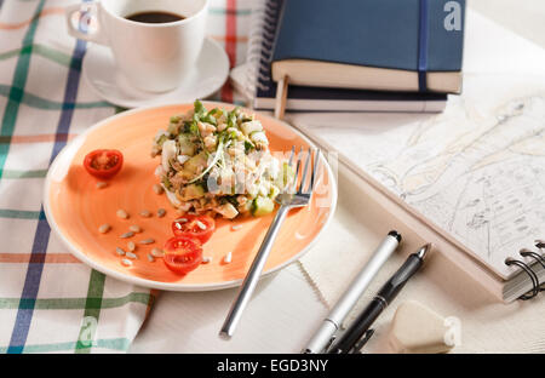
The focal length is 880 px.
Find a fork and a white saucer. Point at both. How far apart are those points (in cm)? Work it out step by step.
Fork: at (270, 236), depth ≈ 69.7 cm
White saucer: at (136, 97), depth ≈ 87.6 cm
Gap in the image plane ≈ 18.6 cm
Depth gap = 87.6 − 69.7 = 17.9 cm
Distance = √(gap in the image plane² + depth gap²) = √(18.6² + 17.9²) = 25.8 cm
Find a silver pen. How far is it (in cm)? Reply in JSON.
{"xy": [353, 295], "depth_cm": 68.2}
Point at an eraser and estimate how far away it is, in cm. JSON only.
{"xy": [419, 330], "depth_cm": 64.5}
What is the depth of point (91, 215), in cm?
73.1
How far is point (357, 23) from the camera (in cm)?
85.7
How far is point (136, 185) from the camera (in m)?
0.763
